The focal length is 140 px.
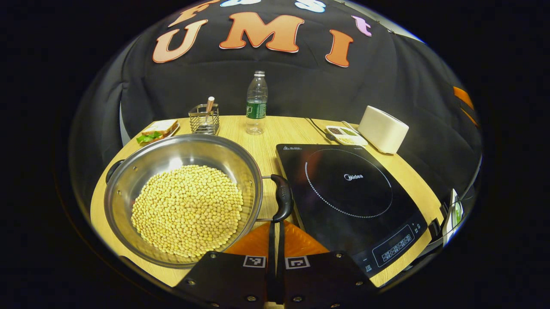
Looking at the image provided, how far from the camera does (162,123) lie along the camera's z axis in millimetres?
357

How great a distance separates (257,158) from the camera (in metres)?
0.34

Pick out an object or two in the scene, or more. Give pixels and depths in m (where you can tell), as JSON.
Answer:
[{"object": "sandwich", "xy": [154, 131]}, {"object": "wire holder", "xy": [204, 119]}, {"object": "steel pot", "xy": [202, 150], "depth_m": 0.252}, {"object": "white toaster", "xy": [382, 128], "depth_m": 0.387}, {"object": "water bottle", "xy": [257, 103]}, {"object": "black induction cooktop", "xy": [347, 189], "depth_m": 0.204}]

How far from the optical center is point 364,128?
49.3 cm

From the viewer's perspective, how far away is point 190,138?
0.24m

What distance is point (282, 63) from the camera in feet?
1.59

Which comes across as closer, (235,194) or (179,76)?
(235,194)

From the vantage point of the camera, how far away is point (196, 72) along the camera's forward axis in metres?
0.45

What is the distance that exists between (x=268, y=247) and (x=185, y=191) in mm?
192

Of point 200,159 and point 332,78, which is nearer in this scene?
point 200,159

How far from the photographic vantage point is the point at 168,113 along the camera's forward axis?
561mm

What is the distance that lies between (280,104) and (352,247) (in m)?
0.67

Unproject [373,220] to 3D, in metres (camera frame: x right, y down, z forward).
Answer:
(0.152, 0.111, 0.149)

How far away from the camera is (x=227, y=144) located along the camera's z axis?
238 mm

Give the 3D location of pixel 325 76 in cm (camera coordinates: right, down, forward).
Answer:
(24.9, -45.2, 53.2)

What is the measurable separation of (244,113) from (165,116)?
0.48m

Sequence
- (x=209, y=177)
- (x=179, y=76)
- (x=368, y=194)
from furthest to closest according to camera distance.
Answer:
(x=179, y=76) > (x=209, y=177) > (x=368, y=194)

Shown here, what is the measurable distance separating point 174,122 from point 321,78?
0.68 metres
